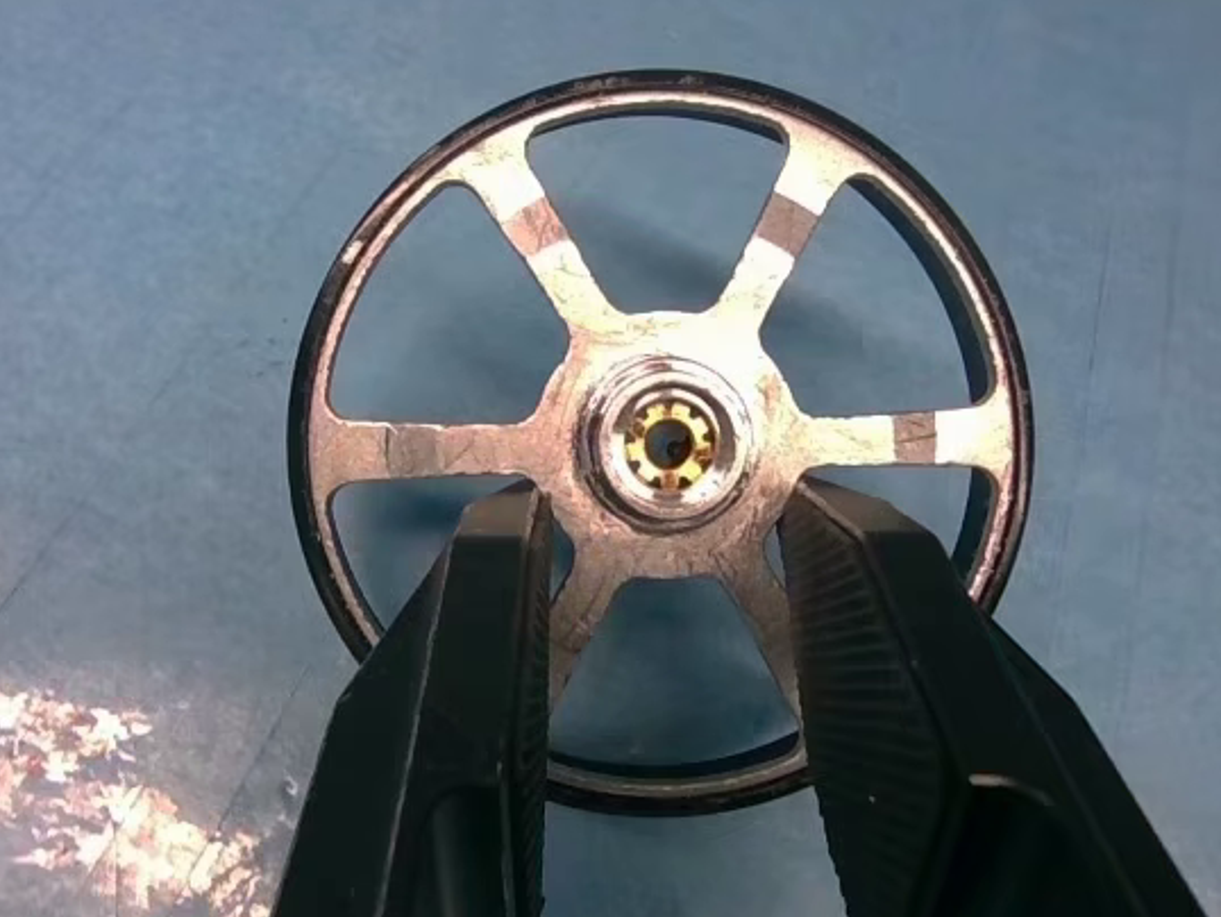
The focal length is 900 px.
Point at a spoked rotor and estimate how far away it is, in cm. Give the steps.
Pixel: (670, 441)
Edges: (297, 381), (1027, 394)
Apparent size = √((1027 - 297)² + (394 - 381)²) = 730 px
True size ≈ 8.0 cm
Depth = focal length × true size / apparent size = 900 × 8.0 / 730 = 9.9 cm
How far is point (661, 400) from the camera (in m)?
0.10
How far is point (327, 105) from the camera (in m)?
0.17
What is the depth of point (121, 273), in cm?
15.5
